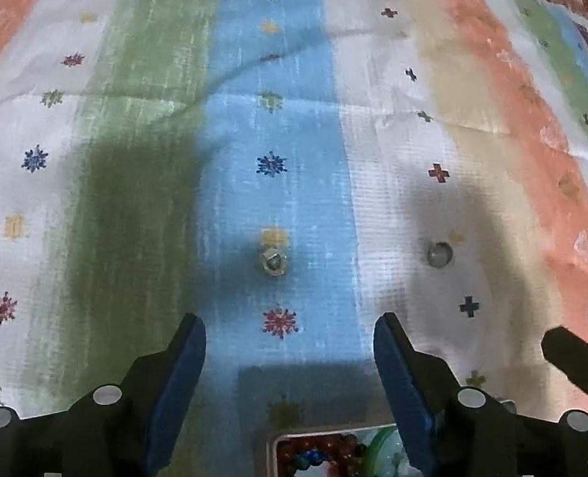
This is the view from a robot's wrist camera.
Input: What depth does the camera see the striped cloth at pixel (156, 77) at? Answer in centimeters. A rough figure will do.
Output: 30
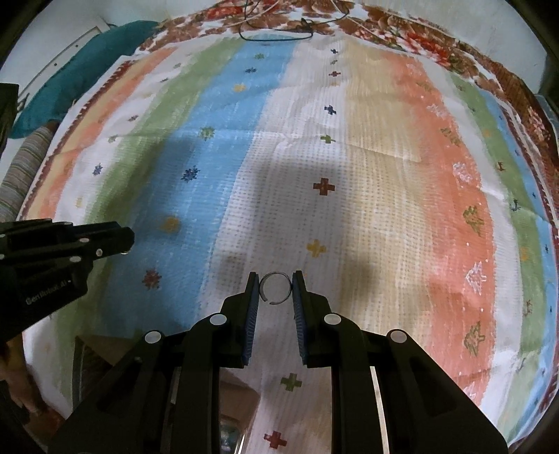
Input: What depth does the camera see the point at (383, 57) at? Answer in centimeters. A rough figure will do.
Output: 32
